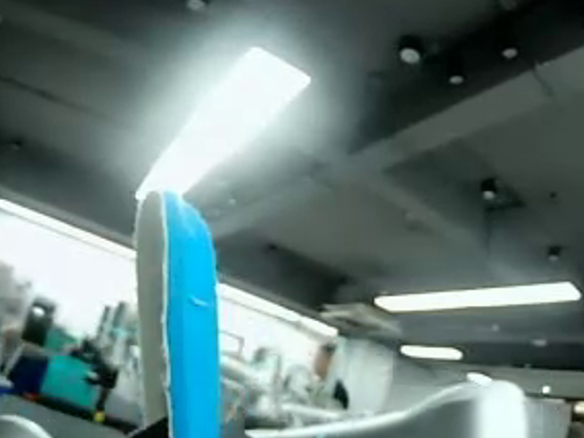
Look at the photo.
Input: Identify whichever of the spot at pixel (420,194) and the spot at pixel (44,163) lies farther from the camera.
Output: The spot at pixel (44,163)
Input: What's the straight distance from the spot at pixel (517,35) over to the spot at pixel (508,412), in cm? Round it.
Output: ~187 cm
Input: How far back from the lens is the spot at pixel (301,229), in cm? Round it.
Output: ~404 cm
Input: Depth-wise, which is further back, the spot at pixel (358,360) or the spot at pixel (321,1)?
Output: The spot at pixel (358,360)
Input: Please identify which of the spot at pixel (517,35) and the spot at pixel (508,412) is nearest the camera.
Output: The spot at pixel (508,412)
Input: What's the spatial distance between the spot at pixel (301,229) and the spot at pixel (321,1), in cm? Round it.
Output: ~240 cm
